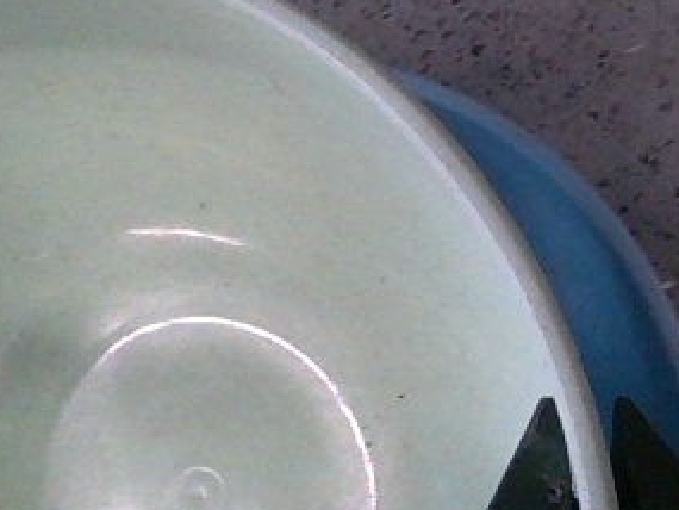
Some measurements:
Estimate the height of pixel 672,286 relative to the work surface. ~0 millimetres
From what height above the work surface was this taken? ~172 millimetres
